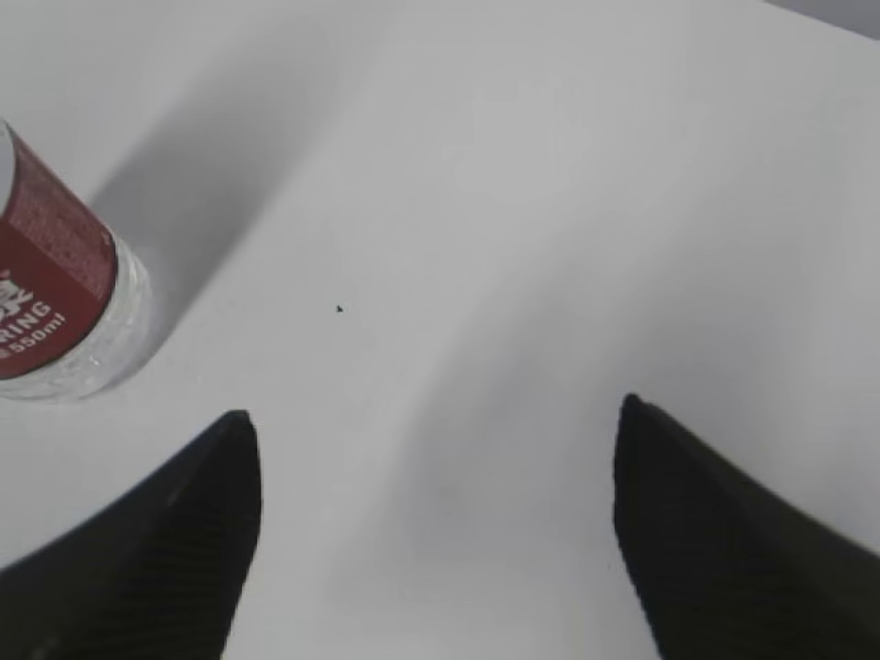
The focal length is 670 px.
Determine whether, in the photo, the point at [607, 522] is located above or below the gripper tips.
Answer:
below
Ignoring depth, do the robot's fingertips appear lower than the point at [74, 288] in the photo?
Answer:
yes
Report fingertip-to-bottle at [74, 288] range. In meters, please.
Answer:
0.133 m
